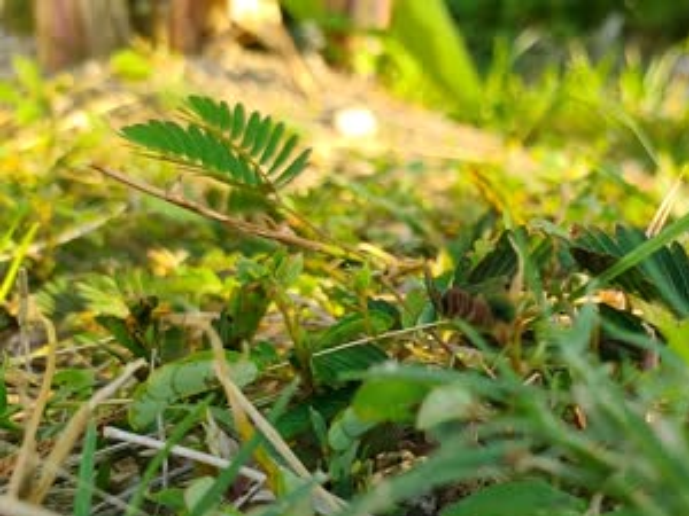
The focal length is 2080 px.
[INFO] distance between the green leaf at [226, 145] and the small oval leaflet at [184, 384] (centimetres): 7
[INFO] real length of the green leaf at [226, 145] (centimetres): 4
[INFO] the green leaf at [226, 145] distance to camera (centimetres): 40
